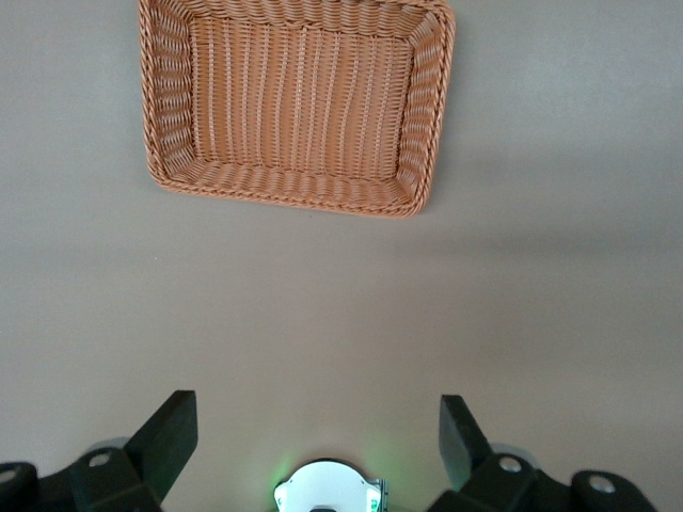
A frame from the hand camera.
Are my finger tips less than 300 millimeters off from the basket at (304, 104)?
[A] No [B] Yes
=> A
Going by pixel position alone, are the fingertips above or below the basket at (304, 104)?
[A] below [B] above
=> A
